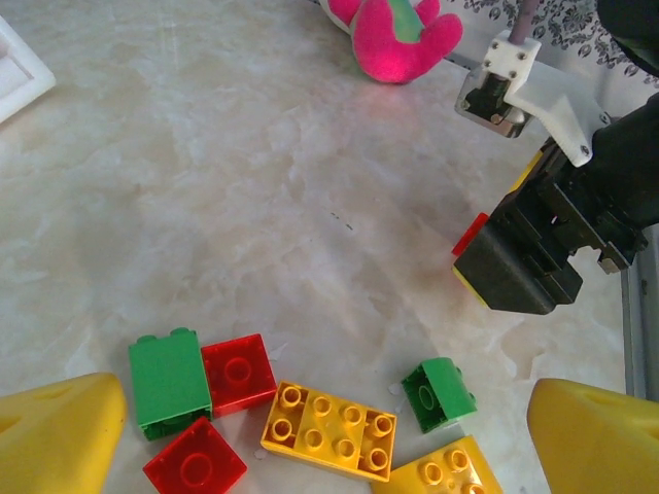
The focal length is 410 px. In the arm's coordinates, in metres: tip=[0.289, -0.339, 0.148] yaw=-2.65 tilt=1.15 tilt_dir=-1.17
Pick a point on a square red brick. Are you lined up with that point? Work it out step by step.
Square red brick: at (239, 372)
Going straight down, the gripper lands at: (267, 491)
Offset right in the picture ≈ -0.021 m
Offset up in the picture ≈ 0.048 m
Picture right, in the arm's axes = (cos(yaw), sin(yaw)) = (cos(-2.65), sin(-2.65)) = (-0.882, -0.472)
Picture up, in the arm's axes = (-sin(yaw), cos(yaw)) = (0.472, -0.882)
Move = offset right × picture right + offset up × picture up = -0.021 × (-0.882, -0.472) + 0.048 × (0.472, -0.882) = (0.041, -0.032) m
Goal = tip + move = (0.289, -0.339) + (0.041, -0.032) = (0.330, -0.371) m
Length of the move = √(0.041² + (-0.032)²) = 0.052 m
Lined up (within 0.02 m)? 0.052 ≥ 0.02, so no
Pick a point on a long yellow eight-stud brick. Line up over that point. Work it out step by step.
Long yellow eight-stud brick: at (332, 430)
Going straight down, the gripper lands at: (267, 491)
Offset right in the picture ≈ 0.028 m
Offset up in the picture ≈ 0.024 m
Picture right, in the arm's axes = (cos(yaw), sin(yaw)) = (cos(-2.65), sin(-2.65)) = (-0.882, -0.472)
Picture up, in the arm's axes = (-sin(yaw), cos(yaw)) = (0.472, -0.882)
Move = offset right × picture right + offset up × picture up = 0.028 × (-0.882, -0.472) + 0.024 × (0.472, -0.882) = (-0.013, -0.034) m
Goal = tip + move = (0.289, -0.339) + (-0.013, -0.034) = (0.276, -0.373) m
Length of the move = √((-0.013)² + (-0.034)²) = 0.036 m
Lined up already (within 0.02 m)? 0.036 ≥ 0.02, so no
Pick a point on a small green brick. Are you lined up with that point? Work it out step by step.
Small green brick: at (441, 394)
Going straight down, the gripper lands at: (267, 491)
Offset right in the picture ≈ 0.082 m
Offset up in the picture ≈ 0.042 m
Picture right, in the arm's axes = (cos(yaw), sin(yaw)) = (cos(-2.65), sin(-2.65)) = (-0.882, -0.472)
Picture up, in the arm's axes = (-sin(yaw), cos(yaw)) = (0.472, -0.882)
Move = offset right × picture right + offset up × picture up = 0.082 × (-0.882, -0.472) + 0.042 × (0.472, -0.882) = (-0.052, -0.076) m
Goal = tip + move = (0.289, -0.339) + (-0.052, -0.076) = (0.237, -0.415) m
Length of the move = √((-0.052)² + (-0.076)²) = 0.092 m
Lined up (within 0.02 m)? 0.092 ≥ 0.02, so no
